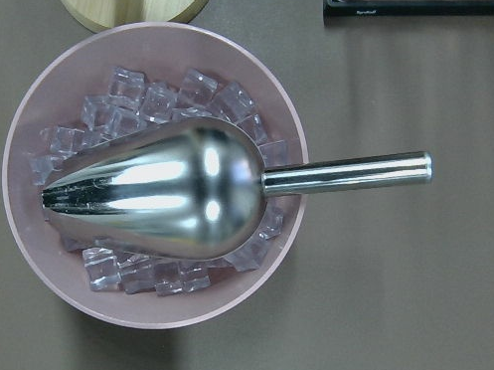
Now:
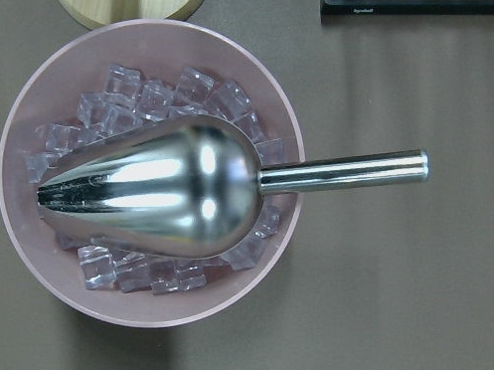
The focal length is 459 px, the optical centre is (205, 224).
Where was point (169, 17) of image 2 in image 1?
[172, 20]
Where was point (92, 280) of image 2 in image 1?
[97, 282]
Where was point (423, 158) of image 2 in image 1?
[427, 160]
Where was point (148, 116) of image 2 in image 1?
[152, 119]
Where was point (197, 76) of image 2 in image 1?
[200, 78]
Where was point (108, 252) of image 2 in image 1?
[113, 253]
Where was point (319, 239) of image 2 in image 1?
[322, 240]
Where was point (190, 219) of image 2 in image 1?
[194, 221]
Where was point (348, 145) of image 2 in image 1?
[351, 146]
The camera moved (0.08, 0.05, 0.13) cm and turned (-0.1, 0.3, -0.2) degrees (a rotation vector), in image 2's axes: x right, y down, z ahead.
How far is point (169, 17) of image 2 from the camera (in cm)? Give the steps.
Match in image 1: (172, 20)
Lens distortion: small
Corrected for the turn = (172, 20) rotated by (0.1, -0.3, 0.2) degrees = (170, 19)
Parallax in y = 19 - 17 = 2 px, too small to triangulate
Estimated depth ≈ 38.6 cm
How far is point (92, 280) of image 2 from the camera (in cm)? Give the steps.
Match in image 1: (97, 282)
Lens distortion: small
Corrected for the turn = (97, 282) rotated by (0.1, -0.3, 0.2) degrees = (94, 281)
Parallax in x = 94 - 92 = 2 px, too small to triangulate
Estimated depth ≈ 32.5 cm
